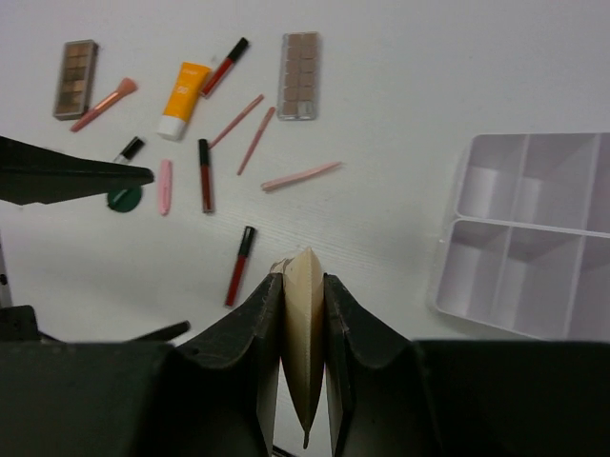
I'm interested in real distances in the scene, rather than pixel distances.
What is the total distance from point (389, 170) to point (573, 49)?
0.905ft

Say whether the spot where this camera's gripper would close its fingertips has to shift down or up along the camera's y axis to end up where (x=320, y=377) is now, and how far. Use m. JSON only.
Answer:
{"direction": "down", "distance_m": 0.025}

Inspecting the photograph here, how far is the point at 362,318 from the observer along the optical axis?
9.4 cm

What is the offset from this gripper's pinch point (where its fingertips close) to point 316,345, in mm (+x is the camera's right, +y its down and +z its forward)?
(5, 15, -35)

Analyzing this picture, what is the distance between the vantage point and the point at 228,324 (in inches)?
3.56

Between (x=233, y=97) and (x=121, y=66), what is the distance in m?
0.196

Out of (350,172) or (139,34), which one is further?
(139,34)

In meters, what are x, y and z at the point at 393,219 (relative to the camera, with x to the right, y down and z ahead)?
(0.110, -0.009, 0.452)

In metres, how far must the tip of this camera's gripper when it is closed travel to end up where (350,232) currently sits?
0.313

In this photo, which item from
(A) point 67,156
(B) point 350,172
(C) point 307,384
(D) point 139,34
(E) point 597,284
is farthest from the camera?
(D) point 139,34

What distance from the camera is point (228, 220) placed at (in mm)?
484

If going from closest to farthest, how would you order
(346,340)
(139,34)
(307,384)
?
1. (346,340)
2. (307,384)
3. (139,34)

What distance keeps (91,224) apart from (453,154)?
0.487 m

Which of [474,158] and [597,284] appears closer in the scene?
[597,284]

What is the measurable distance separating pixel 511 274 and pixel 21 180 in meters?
0.441

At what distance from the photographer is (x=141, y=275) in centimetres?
48.6

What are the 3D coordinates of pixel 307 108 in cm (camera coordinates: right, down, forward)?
(0.7, -15.6, 49.2)

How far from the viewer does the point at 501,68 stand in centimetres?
47.2

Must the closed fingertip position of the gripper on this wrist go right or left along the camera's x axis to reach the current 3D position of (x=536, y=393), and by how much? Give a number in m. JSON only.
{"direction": "right", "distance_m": 0.019}

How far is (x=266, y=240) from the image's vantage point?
47.0 centimetres

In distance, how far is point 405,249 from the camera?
0.442 m

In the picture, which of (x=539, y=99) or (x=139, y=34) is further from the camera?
(x=139, y=34)

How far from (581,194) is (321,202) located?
265 millimetres

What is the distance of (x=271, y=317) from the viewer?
96mm

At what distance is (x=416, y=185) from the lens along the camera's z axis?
1.498 feet

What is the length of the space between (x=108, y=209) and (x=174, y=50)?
256 millimetres

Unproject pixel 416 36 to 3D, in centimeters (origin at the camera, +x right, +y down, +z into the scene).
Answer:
(15.5, -25.6, 50.1)
